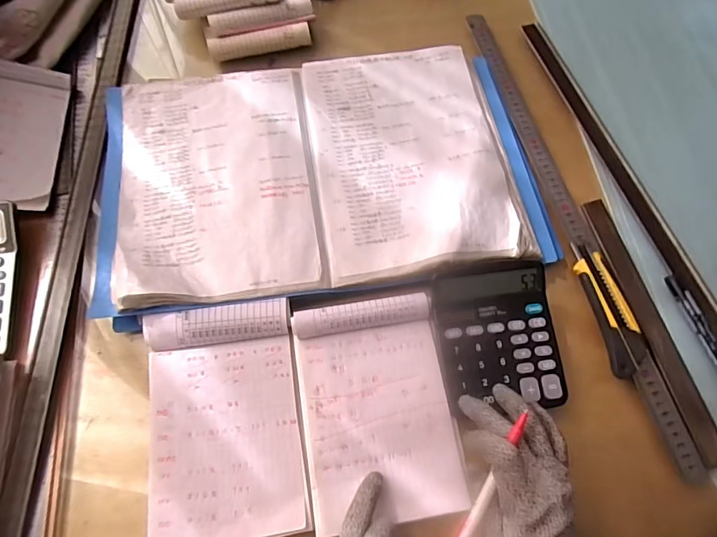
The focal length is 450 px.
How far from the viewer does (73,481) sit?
400 millimetres

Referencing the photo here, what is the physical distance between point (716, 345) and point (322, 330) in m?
0.395

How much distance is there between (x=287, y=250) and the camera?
468 millimetres

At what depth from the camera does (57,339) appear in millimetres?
451

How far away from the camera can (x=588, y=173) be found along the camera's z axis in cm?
54.9

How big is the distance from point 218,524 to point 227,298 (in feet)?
0.650

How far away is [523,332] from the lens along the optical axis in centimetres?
43.8

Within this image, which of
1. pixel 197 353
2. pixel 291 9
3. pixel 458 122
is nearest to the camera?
pixel 197 353

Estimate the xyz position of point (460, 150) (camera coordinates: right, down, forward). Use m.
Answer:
(0.118, -0.137, 0.517)

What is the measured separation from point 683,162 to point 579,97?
15.1 centimetres

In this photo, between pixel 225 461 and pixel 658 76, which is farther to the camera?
pixel 658 76

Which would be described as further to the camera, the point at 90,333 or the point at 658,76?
the point at 658,76

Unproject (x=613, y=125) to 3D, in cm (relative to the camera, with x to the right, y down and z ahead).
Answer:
(33.3, -18.7, 58.2)

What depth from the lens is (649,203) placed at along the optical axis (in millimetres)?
520

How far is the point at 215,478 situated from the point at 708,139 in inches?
27.21

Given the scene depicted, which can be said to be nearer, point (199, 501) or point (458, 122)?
point (199, 501)

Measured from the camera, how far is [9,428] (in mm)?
419

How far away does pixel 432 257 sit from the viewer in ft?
1.502

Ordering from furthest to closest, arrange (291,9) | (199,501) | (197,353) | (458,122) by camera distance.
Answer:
(291,9) → (458,122) → (197,353) → (199,501)

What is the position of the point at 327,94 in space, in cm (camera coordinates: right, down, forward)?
(-3.8, -21.7, 55.5)

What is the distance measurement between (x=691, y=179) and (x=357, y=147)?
0.413 m

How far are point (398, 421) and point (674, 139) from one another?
50.3 cm

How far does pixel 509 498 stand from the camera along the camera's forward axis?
1.081 feet
